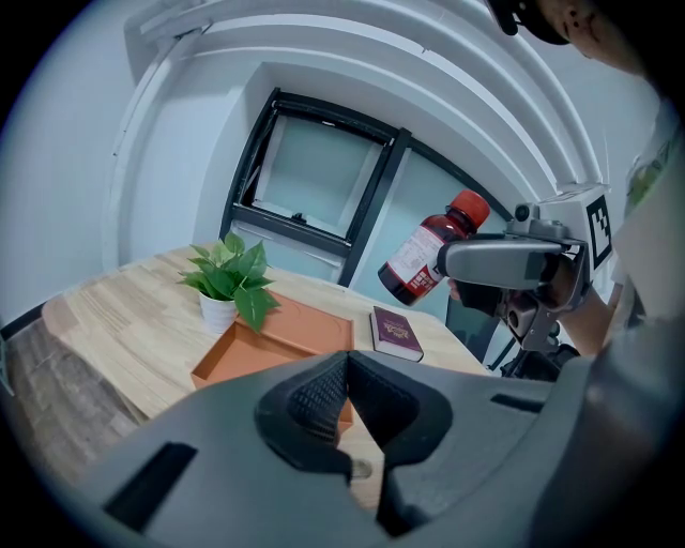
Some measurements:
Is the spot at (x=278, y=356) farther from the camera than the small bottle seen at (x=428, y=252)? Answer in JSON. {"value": true}
